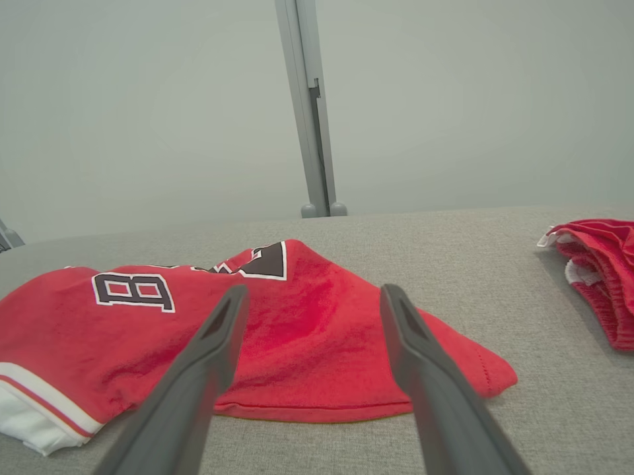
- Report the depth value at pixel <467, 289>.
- Approx. 28.7 centimeters.
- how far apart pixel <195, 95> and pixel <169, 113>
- Approx. 8.0 centimeters.
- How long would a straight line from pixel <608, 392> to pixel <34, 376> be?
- Approx. 37.7 centimeters.
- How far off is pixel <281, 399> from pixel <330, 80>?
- Approx. 61.3 centimeters.
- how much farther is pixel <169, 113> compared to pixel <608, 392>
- Approx. 54.1 centimeters.
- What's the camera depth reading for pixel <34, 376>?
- Approx. 20.8 centimeters.
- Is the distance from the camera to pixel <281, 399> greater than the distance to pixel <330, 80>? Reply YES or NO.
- NO.
